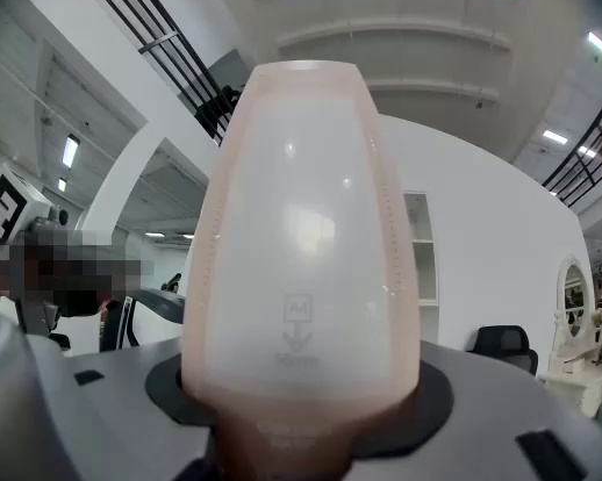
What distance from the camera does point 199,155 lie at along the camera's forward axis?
1705mm

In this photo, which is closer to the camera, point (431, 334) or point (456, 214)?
point (431, 334)

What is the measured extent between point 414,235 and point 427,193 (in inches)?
10.89

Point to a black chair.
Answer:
(506,350)

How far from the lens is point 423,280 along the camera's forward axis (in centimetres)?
78.9

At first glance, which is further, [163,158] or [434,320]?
[163,158]

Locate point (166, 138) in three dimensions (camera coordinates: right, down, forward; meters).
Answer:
(-1.256, -0.970, 1.285)

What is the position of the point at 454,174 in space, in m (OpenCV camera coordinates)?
(1.173, -0.509, 1.054)

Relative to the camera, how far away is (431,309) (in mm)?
721

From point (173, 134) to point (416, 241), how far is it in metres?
2.150

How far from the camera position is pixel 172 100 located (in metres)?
1.220

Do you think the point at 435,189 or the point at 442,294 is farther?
the point at 435,189

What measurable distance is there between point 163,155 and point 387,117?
2.379 meters

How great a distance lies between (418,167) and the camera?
116.4 cm

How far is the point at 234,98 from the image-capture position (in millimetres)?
2331

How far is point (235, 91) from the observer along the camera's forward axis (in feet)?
7.370

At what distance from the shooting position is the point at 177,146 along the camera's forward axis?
4.605 ft

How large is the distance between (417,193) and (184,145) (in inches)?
81.58
